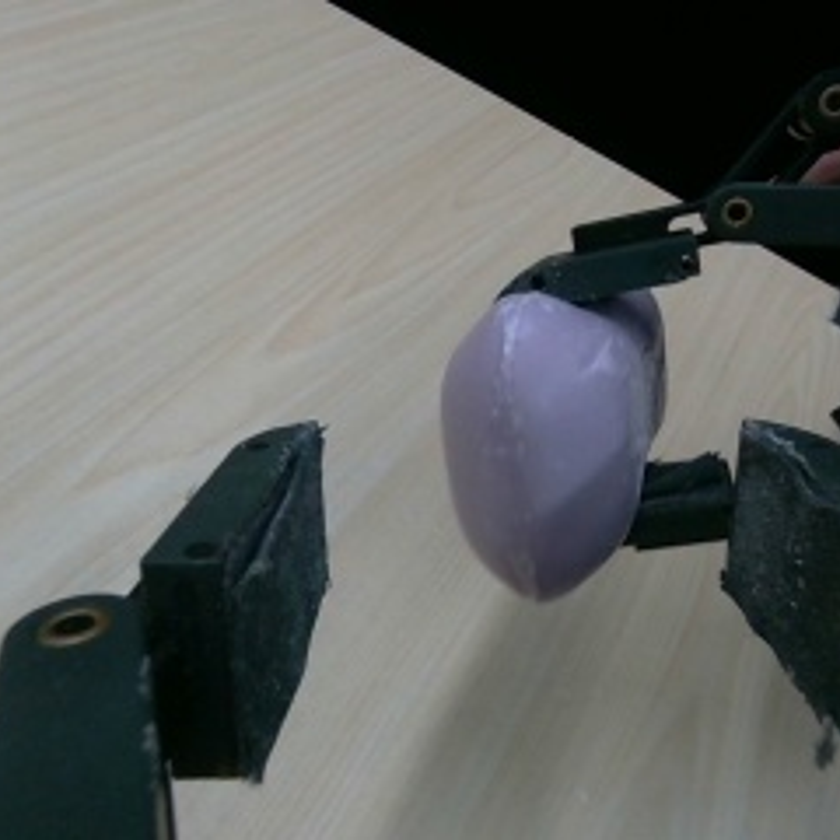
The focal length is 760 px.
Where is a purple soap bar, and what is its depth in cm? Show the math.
Location: (551, 383)
Opposite edges: (553, 299), (553, 596)
Span in the image = 596 - 299 = 297 px
Physical span: about 5.1 cm
Distance = focal length * physical span / span in the image = 760 * 5.1 / 297 = 13.1 cm
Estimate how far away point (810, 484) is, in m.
0.08
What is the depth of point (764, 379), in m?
0.38
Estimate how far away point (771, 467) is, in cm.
9.0
